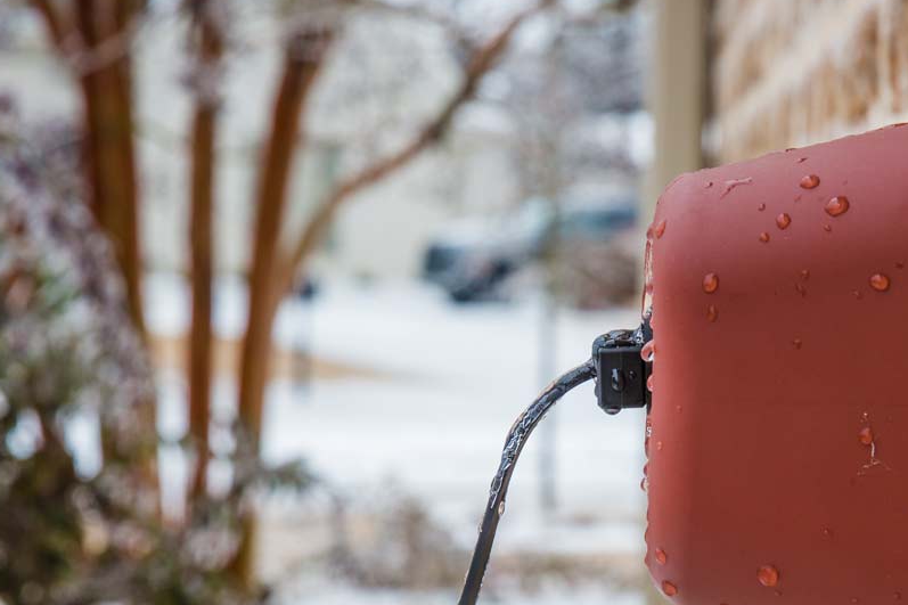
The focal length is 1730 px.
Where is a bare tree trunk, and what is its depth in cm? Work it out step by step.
Position in the image: (202, 243)
Opposite edges: (191, 503), (205, 0)
Span in pixels = sqrt((205 - 191)^2 + (503 - 0)^2) = 503 px
Real span: about 72.8 cm
Depth = focal length * real span / span in pixels = 1730 * 72.8 / 503 = 250.4 cm
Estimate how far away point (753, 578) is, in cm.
41.0
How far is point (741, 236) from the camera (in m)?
0.402
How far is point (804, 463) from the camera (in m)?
0.393
